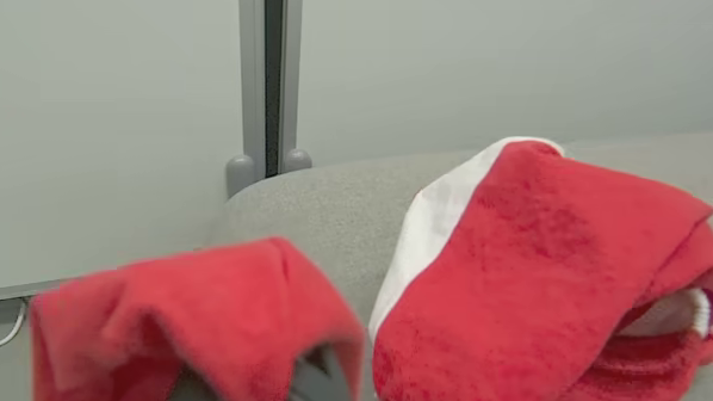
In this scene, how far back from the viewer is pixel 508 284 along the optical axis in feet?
0.829

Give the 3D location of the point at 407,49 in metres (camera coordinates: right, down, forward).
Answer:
(0.061, -0.193, 0.791)

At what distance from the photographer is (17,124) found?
654 mm

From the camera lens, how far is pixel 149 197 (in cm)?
76.1

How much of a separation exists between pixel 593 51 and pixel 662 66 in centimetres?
13.4

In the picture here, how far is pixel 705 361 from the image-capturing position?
310mm

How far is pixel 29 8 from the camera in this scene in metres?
0.605

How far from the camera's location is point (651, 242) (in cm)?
24.5

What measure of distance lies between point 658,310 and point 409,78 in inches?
23.34

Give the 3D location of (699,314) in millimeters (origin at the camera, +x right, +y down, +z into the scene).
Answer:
(140, 48, 259)

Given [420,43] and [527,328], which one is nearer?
[527,328]

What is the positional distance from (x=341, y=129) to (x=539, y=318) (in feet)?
2.003

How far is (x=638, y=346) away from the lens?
0.274 meters

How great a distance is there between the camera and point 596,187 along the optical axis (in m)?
0.262

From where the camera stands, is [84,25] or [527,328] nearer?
[527,328]

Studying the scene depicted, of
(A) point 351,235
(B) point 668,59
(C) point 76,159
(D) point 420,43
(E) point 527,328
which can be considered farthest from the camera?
(B) point 668,59

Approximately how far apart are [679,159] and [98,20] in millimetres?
597

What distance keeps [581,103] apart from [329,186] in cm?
58.5

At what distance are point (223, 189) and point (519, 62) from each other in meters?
0.441

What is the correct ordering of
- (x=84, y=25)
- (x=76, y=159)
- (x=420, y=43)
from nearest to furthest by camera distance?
(x=84, y=25) → (x=76, y=159) → (x=420, y=43)

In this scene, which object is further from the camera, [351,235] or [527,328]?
[351,235]

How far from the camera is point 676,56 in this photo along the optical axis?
95.0 centimetres

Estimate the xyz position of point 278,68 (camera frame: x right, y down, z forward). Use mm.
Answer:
(-103, -169, 759)
